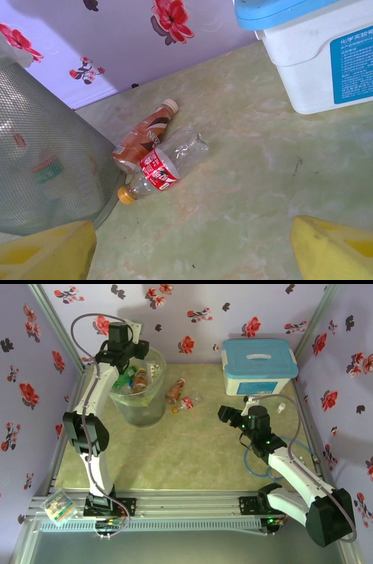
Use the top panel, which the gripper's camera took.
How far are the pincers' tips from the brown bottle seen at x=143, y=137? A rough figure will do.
321 mm
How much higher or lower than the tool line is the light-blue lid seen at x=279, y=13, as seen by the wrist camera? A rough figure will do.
up 89 mm
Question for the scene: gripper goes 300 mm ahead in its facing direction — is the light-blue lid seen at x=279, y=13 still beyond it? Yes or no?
no
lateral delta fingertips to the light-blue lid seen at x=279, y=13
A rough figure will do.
right 73 mm
